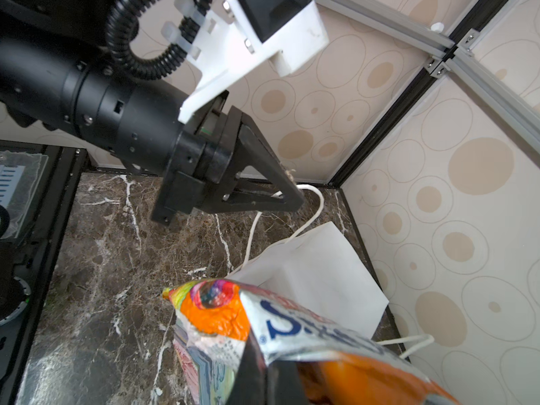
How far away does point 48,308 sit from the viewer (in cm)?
36.6

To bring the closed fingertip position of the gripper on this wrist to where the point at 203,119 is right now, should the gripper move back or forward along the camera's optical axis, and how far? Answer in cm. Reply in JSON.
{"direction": "forward", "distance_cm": 4.2}

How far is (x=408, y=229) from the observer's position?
22.97 inches

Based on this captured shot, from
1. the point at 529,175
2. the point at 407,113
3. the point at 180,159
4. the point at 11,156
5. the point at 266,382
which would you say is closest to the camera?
the point at 266,382

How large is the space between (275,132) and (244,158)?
47.1cm

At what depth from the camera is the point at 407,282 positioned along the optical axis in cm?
58.1

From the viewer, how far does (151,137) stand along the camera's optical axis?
0.447 feet

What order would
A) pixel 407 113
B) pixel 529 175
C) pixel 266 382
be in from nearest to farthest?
1. pixel 266 382
2. pixel 529 175
3. pixel 407 113

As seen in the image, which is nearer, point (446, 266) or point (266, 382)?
point (266, 382)

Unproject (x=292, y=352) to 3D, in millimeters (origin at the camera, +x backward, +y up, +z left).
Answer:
(-73, -45, -7)

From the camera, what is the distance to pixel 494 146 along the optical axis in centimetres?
43.1

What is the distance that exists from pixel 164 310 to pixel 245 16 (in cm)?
45.2

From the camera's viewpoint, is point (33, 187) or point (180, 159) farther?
point (33, 187)

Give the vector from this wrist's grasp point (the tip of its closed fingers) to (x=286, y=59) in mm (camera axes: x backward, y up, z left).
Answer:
(-26, 121, -11)

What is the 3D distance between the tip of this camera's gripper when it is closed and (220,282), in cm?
2.6

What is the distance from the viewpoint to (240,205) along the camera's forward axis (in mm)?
181

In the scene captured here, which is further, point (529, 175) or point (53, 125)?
point (529, 175)

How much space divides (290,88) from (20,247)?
1.900 ft

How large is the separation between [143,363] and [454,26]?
83.1cm

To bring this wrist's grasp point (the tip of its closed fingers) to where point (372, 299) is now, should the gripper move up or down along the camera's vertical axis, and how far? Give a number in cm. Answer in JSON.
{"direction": "down", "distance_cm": 5.8}

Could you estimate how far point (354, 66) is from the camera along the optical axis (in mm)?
494

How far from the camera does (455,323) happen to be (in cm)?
48.4

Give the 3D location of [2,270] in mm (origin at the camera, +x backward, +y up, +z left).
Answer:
(-278, -79, 333)

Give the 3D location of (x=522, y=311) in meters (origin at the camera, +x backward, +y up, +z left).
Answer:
(-0.393, -0.174, -0.432)

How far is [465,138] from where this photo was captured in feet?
1.552

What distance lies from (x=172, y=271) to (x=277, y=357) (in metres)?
0.444

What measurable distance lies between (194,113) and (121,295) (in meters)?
0.411
